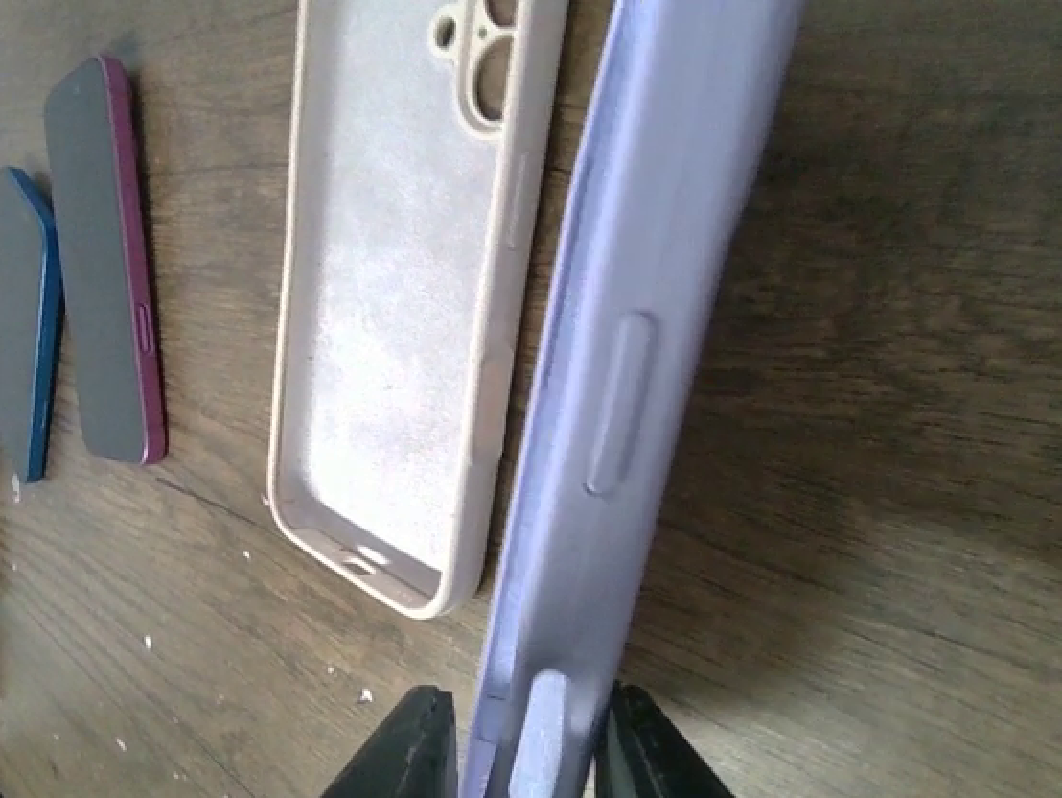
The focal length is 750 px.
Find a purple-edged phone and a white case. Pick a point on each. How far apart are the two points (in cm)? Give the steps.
Purple-edged phone: pixel (89, 129), depth ≈ 27.1 cm
White case: pixel (413, 192), depth ≈ 17.0 cm
Gap in the image plane ≈ 14.6 cm
Depth gap = 27.1 - 17.0 = 10.1 cm
Distance = sqrt(gap in the image plane^2 + depth gap^2) = sqrt(14.6^2 + 10.1^2) = 17.8 cm
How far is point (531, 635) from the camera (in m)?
0.080
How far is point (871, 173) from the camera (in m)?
0.108
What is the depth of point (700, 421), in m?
0.132
